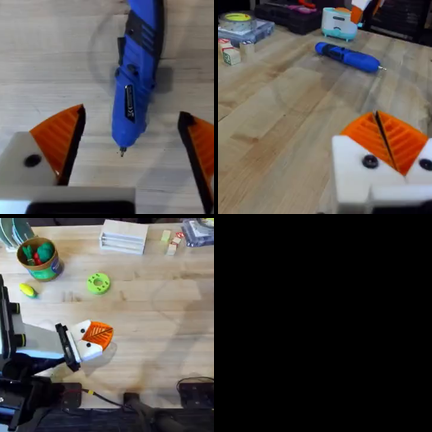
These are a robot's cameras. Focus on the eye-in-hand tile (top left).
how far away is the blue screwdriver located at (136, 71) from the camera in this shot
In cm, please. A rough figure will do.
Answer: Roughly 26 centimeters from the viewpoint.
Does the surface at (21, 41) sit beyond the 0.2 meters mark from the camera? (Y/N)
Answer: Y
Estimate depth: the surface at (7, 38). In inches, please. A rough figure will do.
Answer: Its depth is about 13 inches.
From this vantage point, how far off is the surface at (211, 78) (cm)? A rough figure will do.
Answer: The camera is 29 centimeters from the surface at (211, 78).
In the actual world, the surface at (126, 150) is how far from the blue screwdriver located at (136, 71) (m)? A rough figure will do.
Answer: approx 0.15 meters
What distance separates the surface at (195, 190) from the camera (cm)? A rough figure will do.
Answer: Somewhere near 36 centimeters.
